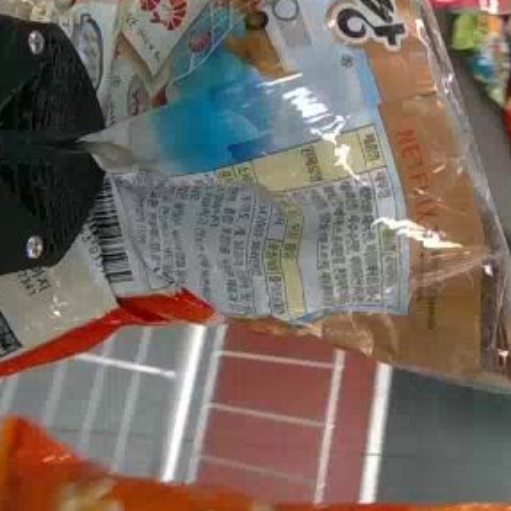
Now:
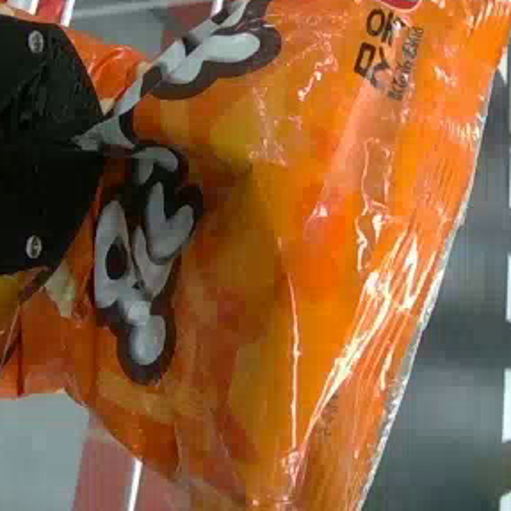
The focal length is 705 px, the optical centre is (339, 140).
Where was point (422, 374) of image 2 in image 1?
out of view
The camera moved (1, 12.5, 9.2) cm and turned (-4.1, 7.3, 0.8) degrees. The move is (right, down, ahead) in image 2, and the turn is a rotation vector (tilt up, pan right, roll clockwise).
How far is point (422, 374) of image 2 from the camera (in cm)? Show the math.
In image 1: out of view, so can't triangulate
Estimated depth ≈ 359.0 cm
